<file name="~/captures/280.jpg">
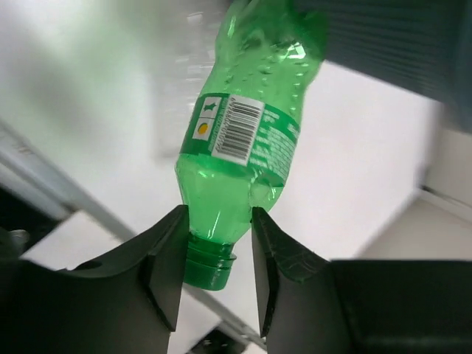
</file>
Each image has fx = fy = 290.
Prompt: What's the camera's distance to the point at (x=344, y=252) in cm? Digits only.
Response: 81.4

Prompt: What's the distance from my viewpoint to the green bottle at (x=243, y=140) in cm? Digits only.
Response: 13.8

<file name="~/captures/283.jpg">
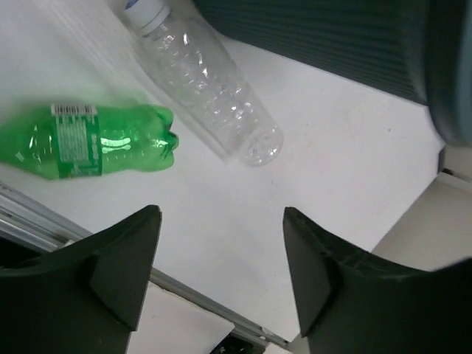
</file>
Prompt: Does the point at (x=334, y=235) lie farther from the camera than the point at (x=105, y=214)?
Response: no

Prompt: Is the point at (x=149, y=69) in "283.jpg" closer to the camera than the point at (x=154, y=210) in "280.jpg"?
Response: yes

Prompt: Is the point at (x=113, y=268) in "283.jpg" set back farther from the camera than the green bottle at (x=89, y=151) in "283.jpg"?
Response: no

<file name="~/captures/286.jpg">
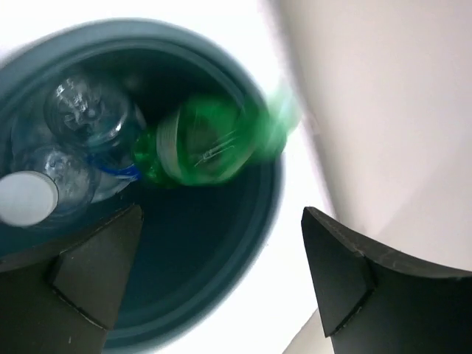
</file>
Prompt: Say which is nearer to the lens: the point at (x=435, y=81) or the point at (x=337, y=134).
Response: point at (x=435, y=81)

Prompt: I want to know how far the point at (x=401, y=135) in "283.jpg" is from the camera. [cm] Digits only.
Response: 62.9

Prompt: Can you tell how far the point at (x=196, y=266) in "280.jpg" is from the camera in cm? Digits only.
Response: 13.5

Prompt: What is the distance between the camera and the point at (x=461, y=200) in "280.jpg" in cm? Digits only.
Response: 88.5

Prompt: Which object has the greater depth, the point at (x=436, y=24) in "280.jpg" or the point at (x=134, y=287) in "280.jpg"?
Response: point at (x=436, y=24) in "280.jpg"

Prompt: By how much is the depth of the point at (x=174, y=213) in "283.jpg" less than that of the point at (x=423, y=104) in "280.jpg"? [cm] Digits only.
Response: 29.7

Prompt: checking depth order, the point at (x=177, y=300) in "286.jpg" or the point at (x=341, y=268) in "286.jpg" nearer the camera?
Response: point at (x=341, y=268) in "286.jpg"

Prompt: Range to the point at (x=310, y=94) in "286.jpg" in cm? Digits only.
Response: 59.7

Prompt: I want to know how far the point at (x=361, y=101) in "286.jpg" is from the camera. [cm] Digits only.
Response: 51.8

